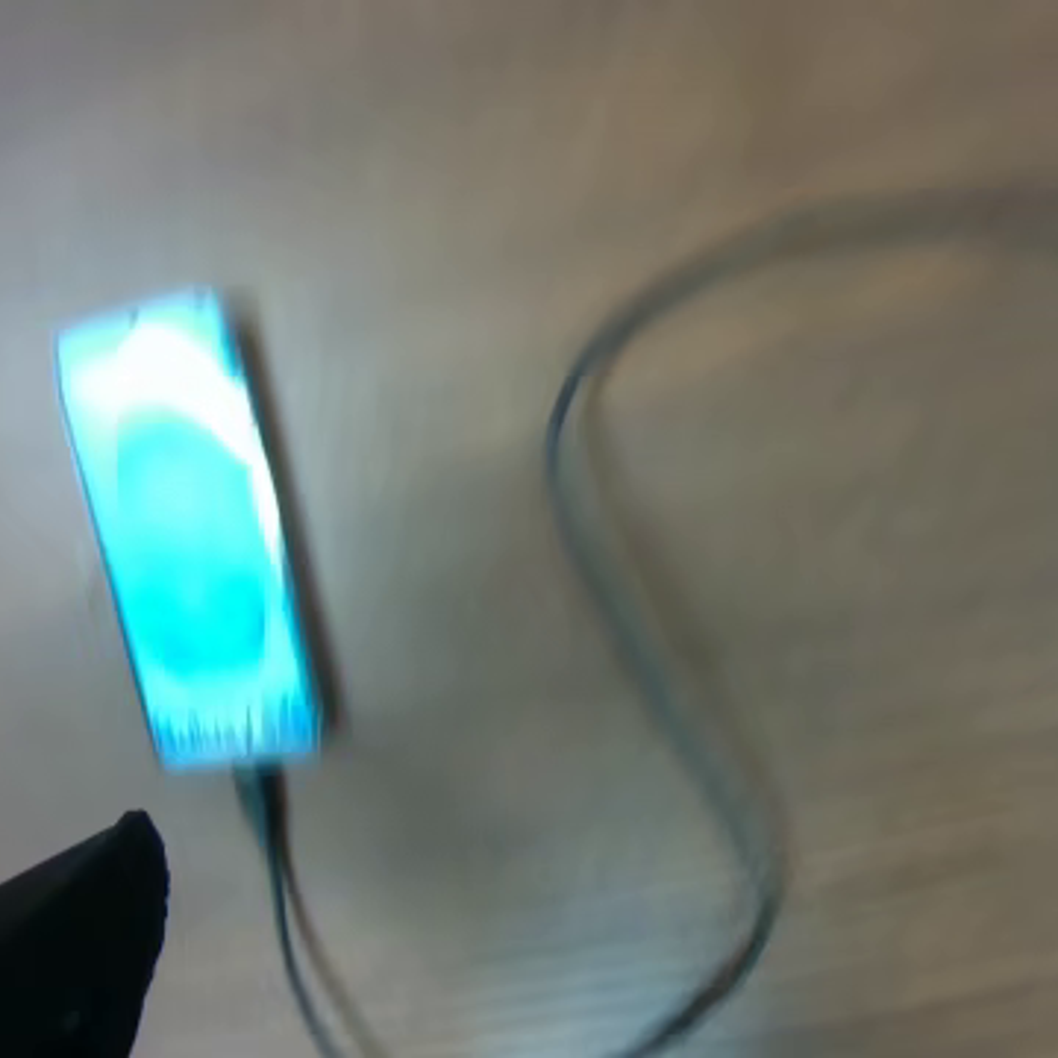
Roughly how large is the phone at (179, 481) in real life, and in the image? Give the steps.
Physical size ≈ 15.4 cm
Endpoints: (135, 305), (250, 762)
Apparent size = √((250 - 135)² + (762 - 305)²) = 471 px
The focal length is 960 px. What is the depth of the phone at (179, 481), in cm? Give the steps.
Distance = focal length · physical size / apparent size = 960 · 15.4 / 471 = 31.4 cm
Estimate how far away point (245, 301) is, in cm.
30.0
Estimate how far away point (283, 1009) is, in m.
0.339
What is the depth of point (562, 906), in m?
0.307
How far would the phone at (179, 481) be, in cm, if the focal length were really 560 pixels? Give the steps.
Distance = focal length · physical size / apparent size = 560 · 15.4 / 471 = 18.3 cm
